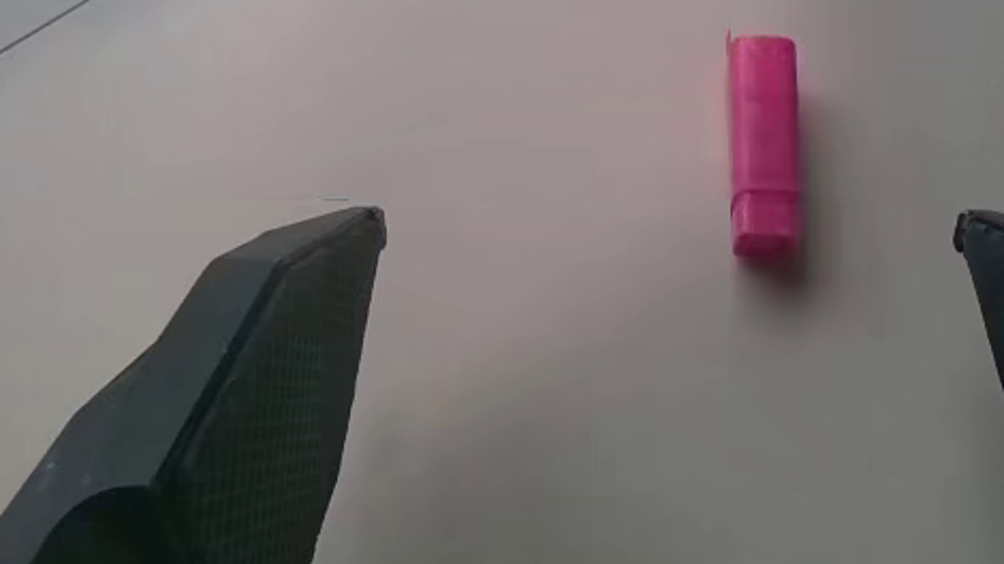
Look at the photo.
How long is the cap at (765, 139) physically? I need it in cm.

About 3.5 cm.

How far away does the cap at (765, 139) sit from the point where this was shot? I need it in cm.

12.0 cm, roughly.

